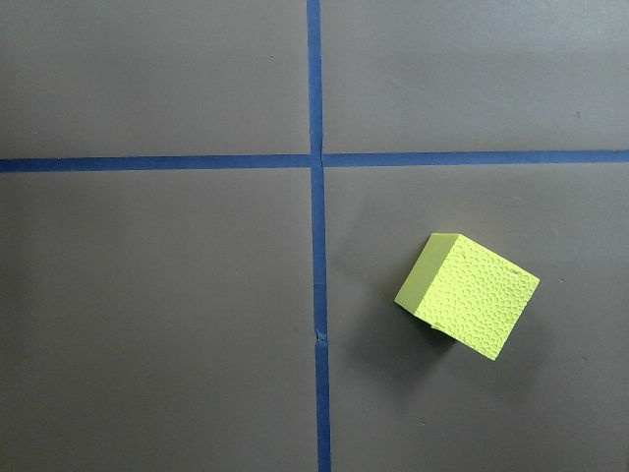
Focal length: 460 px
In reality, the yellow-green block at pixel (469,296) is 79 mm wide.
Measured from the camera, the yellow-green block at pixel (469,296) is 290 mm away.
